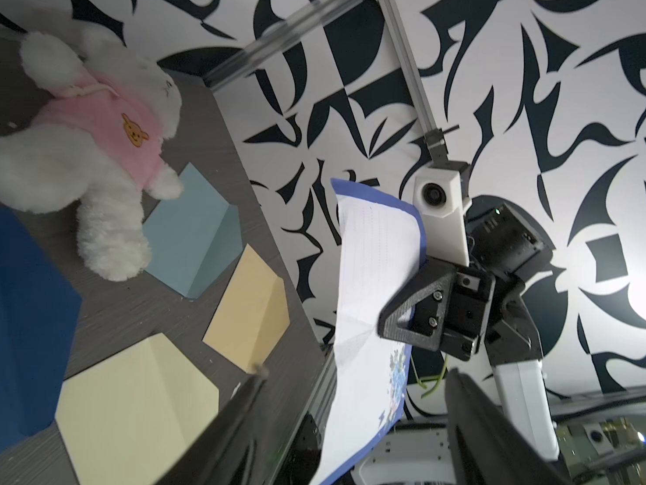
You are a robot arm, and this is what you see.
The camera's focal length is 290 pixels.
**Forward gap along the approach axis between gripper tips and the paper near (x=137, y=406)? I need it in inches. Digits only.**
6.8

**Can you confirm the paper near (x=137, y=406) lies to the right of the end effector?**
No

